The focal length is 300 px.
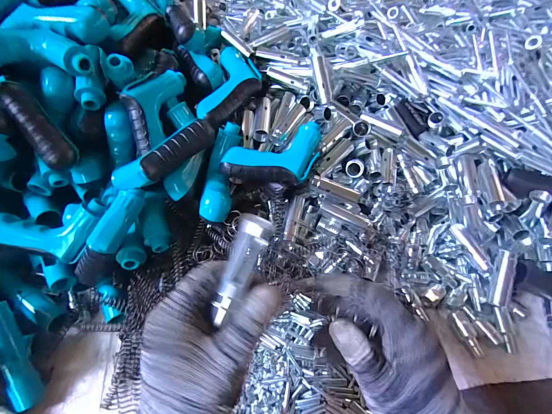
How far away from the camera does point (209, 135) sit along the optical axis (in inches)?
15.11

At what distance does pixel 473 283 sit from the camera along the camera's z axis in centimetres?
41.5

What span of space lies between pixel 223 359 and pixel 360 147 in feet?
1.147

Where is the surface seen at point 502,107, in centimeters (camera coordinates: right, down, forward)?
(33.6, -14.8, 44.7)

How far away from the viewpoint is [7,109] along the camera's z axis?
13.00 inches

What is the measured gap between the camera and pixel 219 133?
417 mm

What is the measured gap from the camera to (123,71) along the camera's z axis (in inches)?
14.60

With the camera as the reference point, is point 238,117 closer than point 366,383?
No

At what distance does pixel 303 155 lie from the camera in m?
0.399

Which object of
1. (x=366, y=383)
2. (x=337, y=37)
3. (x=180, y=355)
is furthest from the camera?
(x=337, y=37)

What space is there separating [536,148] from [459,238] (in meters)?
0.173

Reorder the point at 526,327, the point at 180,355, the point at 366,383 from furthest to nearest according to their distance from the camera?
the point at 526,327
the point at 366,383
the point at 180,355

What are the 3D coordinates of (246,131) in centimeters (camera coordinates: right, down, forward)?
(-4.3, -11.1, 44.1)

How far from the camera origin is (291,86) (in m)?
0.472

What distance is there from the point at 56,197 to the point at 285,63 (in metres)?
0.393

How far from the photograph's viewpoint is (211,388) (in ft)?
0.598

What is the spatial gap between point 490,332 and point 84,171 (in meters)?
0.553

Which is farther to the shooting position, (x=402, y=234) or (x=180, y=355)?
(x=402, y=234)

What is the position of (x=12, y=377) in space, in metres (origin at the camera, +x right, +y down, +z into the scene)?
(-0.289, 0.187, 0.331)

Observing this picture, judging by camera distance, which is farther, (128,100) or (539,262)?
(539,262)

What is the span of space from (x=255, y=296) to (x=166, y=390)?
0.075 metres

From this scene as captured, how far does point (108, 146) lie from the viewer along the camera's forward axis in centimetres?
40.6

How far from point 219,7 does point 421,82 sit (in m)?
0.442
